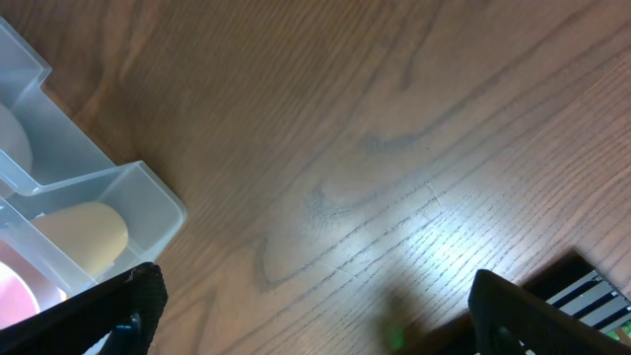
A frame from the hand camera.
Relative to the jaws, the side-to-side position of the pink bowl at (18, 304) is 19.0 cm to the left.
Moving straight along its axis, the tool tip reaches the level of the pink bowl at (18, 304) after 7.8 cm.
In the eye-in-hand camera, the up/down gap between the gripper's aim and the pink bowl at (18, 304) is 8.9 cm down.
